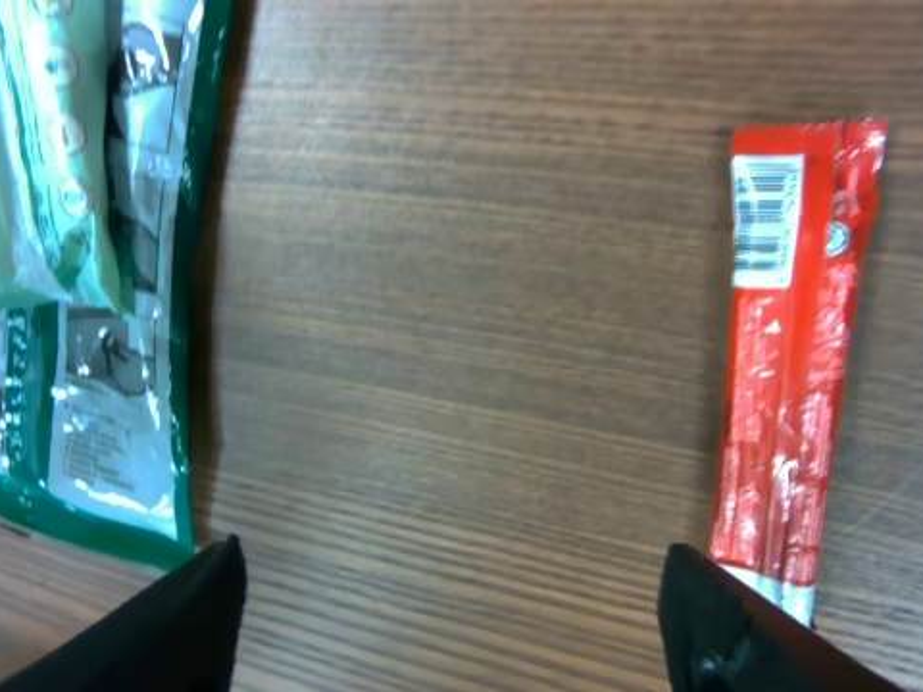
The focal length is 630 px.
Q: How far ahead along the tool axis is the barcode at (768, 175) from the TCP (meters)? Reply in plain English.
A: The fingertips would draw even with the barcode at (768, 175) after a forward move of 0.086 m.
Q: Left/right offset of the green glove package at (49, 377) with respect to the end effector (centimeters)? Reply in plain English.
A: Measured sideways from the fingers, the position of the green glove package at (49, 377) is 16.0 cm left.
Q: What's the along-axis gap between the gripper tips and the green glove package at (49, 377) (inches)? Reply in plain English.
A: Measured along the approach axis, the fingertips are short of the green glove package at (49, 377) by 5.7 in.
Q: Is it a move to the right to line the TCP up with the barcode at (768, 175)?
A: yes
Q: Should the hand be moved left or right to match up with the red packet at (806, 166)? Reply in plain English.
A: With respect to the fingers, the red packet at (806, 166) is located on the right.
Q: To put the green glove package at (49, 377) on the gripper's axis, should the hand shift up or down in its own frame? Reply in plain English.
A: In the gripper's frame, the vertical direction toward the green glove package at (49, 377) is down.
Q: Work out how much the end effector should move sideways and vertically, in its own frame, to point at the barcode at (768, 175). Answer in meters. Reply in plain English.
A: In the tool frame, pointing the fingers straight at the barcode at (768, 175) calls for a shift of 0.078 m right and 0.046 m up.
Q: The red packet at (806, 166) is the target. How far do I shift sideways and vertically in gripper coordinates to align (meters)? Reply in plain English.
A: To center the red packet at (806, 166) on the tool axis, the gripper moves 0.085 m right and 0.048 m up.
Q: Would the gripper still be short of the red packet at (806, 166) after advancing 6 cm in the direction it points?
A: yes
